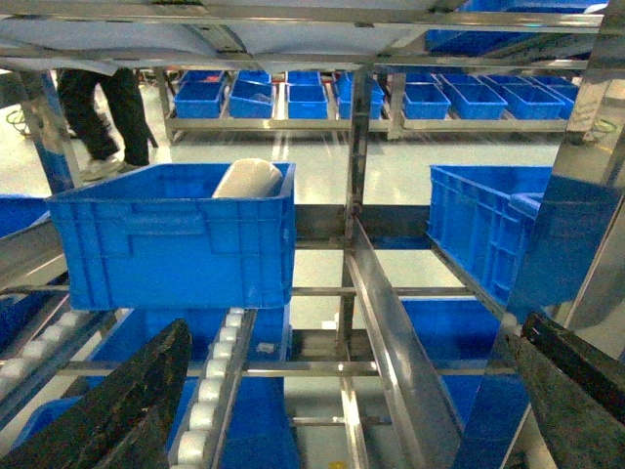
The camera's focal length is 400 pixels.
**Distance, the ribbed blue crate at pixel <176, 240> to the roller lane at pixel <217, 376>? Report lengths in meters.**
Roughly 0.184 meters in a straight line.

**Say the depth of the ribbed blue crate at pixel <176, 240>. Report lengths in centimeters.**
Around 51.5 centimeters.

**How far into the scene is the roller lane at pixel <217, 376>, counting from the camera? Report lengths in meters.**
It's about 0.445 meters away.

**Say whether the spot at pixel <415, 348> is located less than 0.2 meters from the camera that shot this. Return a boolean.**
False

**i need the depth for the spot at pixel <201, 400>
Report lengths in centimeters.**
Approximately 40.5 centimeters.

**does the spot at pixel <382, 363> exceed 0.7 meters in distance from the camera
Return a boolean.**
False

